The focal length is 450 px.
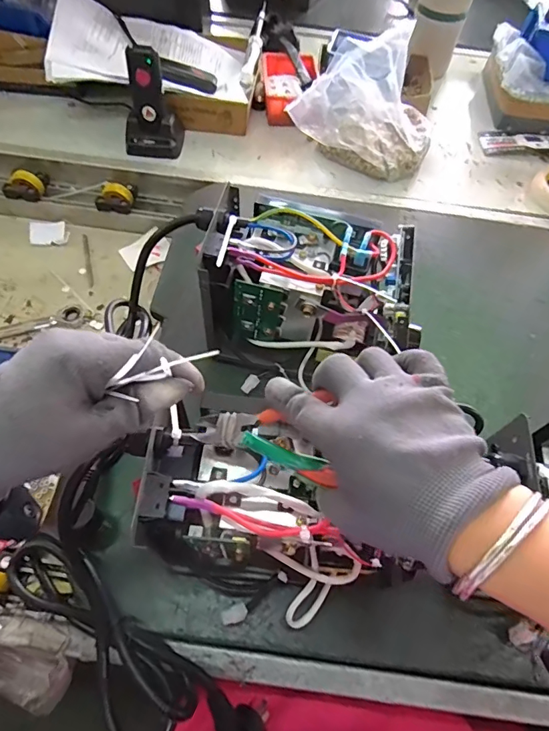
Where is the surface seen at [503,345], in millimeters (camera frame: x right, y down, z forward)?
(295, -25, 576)

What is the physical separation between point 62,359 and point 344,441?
14.7cm

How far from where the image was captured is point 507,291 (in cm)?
62.1

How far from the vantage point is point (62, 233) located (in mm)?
722

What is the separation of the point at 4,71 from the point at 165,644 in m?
0.899

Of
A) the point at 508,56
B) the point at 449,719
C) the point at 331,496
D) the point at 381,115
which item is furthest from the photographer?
the point at 508,56

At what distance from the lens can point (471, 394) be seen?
1.764ft

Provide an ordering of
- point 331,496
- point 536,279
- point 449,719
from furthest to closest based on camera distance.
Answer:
point 536,279 → point 449,719 → point 331,496

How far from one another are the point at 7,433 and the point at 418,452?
199 millimetres

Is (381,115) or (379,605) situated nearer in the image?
(379,605)

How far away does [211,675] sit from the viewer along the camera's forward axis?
0.383 metres

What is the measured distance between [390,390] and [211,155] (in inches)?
24.98

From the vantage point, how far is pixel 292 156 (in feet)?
2.464

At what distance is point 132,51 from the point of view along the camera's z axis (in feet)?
2.094

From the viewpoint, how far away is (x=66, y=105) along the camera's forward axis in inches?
29.94

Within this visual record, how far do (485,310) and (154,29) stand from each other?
0.750 metres

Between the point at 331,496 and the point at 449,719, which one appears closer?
the point at 331,496

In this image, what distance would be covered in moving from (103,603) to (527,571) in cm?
32.5

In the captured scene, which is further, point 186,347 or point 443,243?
point 443,243

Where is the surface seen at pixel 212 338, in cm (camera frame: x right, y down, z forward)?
(-6.9, -3.0, 49.8)

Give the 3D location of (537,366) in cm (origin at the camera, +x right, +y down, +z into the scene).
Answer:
(32.8, 0.1, 55.9)

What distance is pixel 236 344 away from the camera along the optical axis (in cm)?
50.6

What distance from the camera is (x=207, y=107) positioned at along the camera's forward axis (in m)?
0.727
